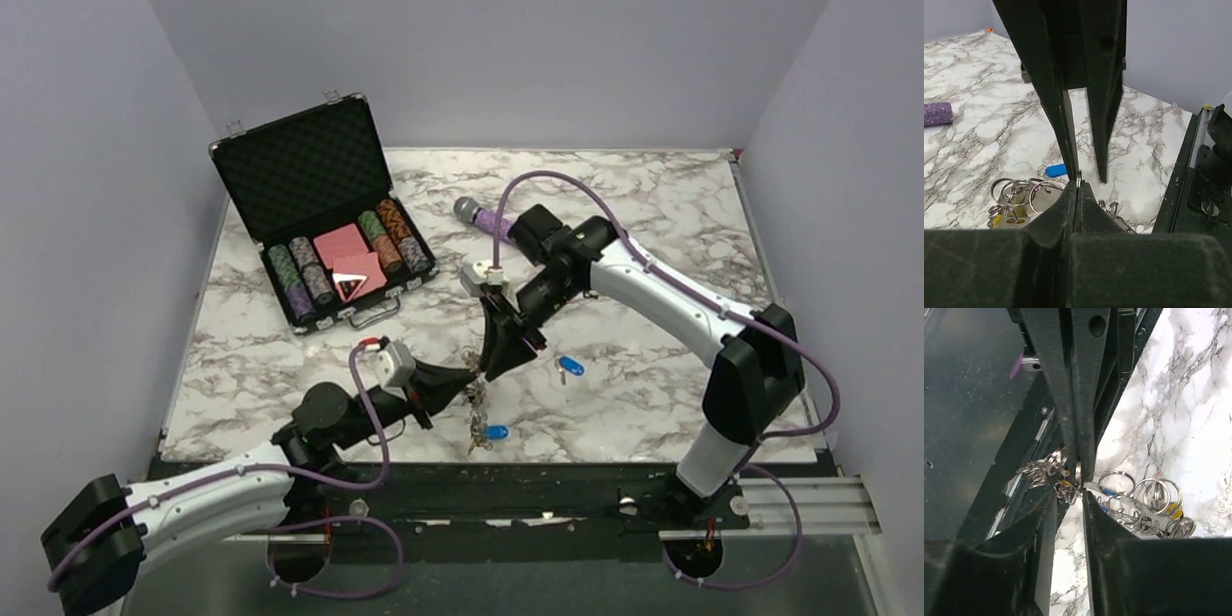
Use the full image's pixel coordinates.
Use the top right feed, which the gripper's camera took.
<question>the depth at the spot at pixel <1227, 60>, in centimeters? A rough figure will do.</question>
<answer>61 cm or so.</answer>
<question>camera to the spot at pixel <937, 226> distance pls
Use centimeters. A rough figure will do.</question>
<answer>Somewhere near 32 cm.</answer>
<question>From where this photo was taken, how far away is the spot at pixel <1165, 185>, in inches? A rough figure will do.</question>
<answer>Estimated at 17 in.</answer>
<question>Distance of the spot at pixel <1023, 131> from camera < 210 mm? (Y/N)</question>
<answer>N</answer>
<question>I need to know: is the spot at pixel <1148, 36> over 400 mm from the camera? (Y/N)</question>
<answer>Y</answer>
